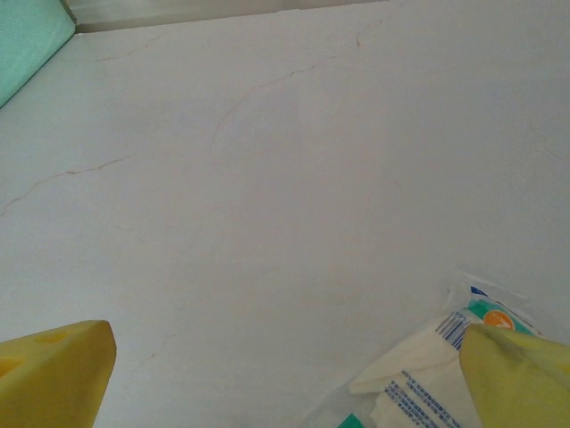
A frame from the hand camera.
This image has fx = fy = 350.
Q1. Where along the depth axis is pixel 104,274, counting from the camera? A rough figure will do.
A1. Approx. 8 inches

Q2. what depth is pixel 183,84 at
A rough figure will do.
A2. Approx. 12 inches

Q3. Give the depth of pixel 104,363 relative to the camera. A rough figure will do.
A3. Approx. 4 inches

